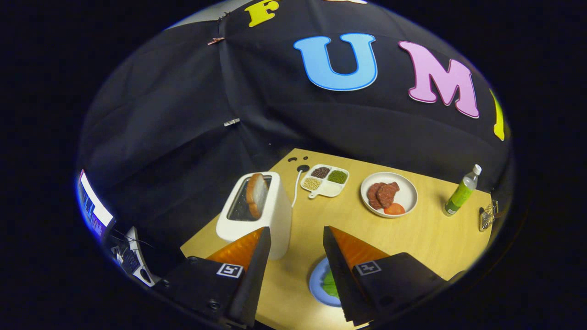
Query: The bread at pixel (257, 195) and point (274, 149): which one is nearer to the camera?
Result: Going with the bread at pixel (257, 195).
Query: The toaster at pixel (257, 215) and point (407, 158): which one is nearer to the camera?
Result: Going with the toaster at pixel (257, 215).
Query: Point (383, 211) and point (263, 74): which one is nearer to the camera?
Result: Going with point (383, 211).
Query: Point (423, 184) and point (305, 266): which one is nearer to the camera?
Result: Going with point (305, 266).
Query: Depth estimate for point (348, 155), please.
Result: Its depth is about 0.691 metres.
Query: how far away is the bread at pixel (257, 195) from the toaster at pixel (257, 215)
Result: Somewhere around 0.047 metres.
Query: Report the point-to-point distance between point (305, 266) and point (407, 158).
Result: About 0.594 metres.
